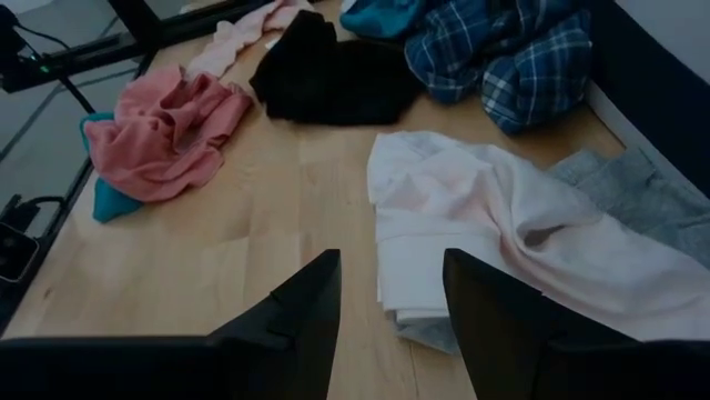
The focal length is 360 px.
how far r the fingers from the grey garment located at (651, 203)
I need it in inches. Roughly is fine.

8 in

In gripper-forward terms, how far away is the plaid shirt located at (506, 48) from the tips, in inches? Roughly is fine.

9 in

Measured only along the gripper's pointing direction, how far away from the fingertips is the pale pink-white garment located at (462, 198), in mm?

97 mm

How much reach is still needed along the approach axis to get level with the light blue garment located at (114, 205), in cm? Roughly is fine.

22 cm

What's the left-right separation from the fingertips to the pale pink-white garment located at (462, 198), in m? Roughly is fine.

0.05 m to the right

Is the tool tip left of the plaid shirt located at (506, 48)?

yep

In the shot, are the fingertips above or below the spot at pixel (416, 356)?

above

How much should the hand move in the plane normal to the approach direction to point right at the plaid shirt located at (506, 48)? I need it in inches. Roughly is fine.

5 in to the right; 3 in up

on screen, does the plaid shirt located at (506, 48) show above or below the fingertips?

above

